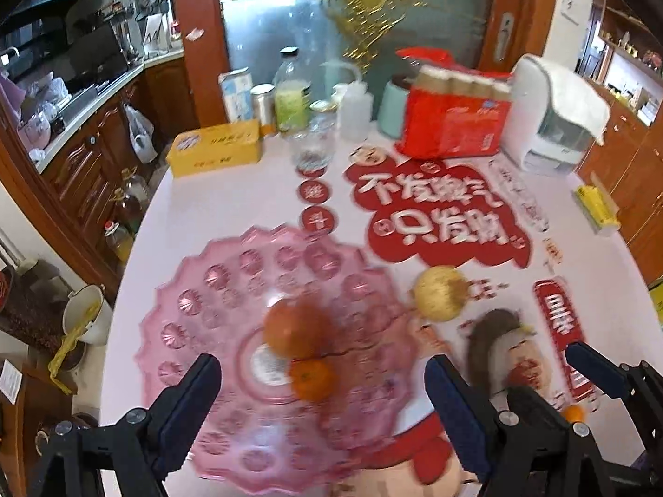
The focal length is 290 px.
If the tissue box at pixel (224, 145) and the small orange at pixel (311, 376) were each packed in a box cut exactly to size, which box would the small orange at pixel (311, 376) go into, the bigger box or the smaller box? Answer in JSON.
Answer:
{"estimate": "the smaller box"}
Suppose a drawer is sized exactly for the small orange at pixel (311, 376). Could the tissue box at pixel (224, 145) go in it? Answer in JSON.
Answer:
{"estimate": "no"}
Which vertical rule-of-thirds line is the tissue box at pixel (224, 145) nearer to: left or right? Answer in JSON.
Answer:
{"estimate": "left"}
